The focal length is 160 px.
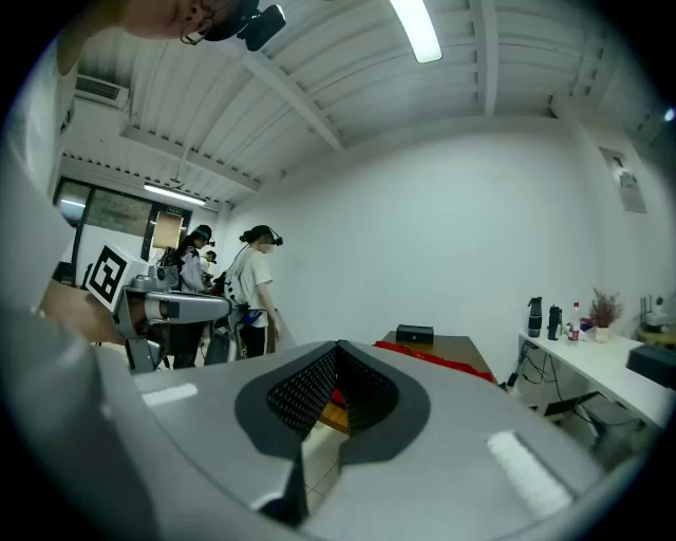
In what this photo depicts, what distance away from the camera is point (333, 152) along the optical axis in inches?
68.15

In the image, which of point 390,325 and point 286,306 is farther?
point 286,306

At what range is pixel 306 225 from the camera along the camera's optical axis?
1.80 meters

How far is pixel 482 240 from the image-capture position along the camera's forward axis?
2.971 ft

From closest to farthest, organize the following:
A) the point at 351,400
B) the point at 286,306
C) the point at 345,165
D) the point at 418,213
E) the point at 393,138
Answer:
the point at 351,400
the point at 418,213
the point at 393,138
the point at 345,165
the point at 286,306

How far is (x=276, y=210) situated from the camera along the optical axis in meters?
2.17

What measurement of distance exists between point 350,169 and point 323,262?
1.04 m

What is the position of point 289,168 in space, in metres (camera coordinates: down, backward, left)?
(-1.494, -2.156, 0.742)

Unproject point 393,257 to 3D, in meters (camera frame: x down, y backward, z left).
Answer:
(-0.075, -1.248, -0.442)

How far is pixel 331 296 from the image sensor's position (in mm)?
1518

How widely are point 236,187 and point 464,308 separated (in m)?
3.87

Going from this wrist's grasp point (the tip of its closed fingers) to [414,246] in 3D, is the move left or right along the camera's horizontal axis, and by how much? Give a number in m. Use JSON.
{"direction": "right", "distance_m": 0.597}

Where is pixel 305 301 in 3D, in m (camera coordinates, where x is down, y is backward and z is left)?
(0.379, -1.678, 0.354)

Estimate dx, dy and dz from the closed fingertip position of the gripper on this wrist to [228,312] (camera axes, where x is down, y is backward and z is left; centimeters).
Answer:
(0.6, -7.3, 13.6)

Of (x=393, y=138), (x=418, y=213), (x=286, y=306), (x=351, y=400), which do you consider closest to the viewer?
(x=351, y=400)

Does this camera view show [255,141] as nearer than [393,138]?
No

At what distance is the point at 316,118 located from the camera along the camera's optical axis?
124.6 centimetres

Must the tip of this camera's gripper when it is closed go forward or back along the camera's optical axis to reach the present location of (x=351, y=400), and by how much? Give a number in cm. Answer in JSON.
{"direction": "back", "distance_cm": 2.3}

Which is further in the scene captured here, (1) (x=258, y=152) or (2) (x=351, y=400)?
(1) (x=258, y=152)

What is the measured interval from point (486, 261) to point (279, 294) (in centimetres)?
209.9

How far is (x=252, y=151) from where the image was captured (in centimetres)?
183.0

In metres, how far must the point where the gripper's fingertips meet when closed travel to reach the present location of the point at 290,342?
1.93

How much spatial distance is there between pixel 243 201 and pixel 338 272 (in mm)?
2803

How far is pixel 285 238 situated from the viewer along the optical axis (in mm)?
1970

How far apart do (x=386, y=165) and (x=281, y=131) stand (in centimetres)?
135.3

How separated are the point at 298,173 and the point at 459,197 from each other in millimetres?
1970

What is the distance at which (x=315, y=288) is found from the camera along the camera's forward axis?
5.337 feet
